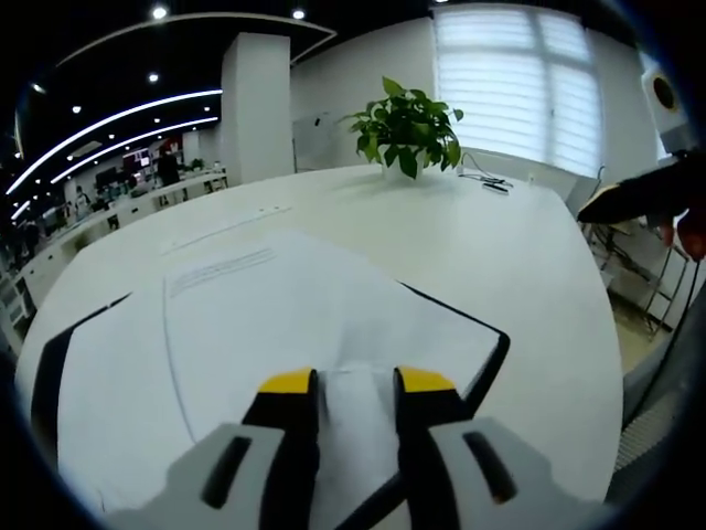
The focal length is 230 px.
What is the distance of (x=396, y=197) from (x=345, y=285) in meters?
0.390

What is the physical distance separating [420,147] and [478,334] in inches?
25.23

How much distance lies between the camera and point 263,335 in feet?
0.468

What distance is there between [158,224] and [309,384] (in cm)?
68.3

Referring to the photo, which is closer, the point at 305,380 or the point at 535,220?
the point at 305,380

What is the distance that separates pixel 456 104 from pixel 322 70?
2.174 m

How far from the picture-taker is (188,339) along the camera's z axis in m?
0.134

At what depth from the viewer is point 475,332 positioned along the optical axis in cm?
13.8

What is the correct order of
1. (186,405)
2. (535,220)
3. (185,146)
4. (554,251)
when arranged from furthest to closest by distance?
1. (185,146)
2. (535,220)
3. (554,251)
4. (186,405)

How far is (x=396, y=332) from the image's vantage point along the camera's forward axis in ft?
0.471

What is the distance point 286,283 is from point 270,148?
2.787 m

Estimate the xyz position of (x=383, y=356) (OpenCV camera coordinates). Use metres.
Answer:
(0.016, 0.053, 0.128)

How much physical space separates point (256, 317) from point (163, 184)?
173.26 inches

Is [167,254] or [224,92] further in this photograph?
[224,92]

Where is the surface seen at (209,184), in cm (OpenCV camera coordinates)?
(-291.2, -157.7, 375.3)

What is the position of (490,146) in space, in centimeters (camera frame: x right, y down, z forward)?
(125.4, -109.9, 169.3)

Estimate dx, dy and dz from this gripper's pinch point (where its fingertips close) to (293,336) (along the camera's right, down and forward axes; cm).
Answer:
(-4.4, -1.2, 2.8)

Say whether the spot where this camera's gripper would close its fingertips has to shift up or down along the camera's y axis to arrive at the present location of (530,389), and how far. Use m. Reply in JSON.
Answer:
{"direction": "down", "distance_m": 0.021}

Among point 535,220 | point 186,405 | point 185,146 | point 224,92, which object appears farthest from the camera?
point 185,146

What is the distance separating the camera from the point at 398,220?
0.373 meters

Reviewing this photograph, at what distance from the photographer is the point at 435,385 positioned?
82 millimetres

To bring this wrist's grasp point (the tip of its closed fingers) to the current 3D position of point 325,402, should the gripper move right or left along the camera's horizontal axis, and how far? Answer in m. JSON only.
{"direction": "left", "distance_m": 0.018}

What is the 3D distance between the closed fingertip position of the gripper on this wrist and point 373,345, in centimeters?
2.3

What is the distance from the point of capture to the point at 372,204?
462 mm

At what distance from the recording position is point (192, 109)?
393.1 cm

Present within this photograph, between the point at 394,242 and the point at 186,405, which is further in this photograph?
the point at 394,242

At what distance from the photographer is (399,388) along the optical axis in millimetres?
84
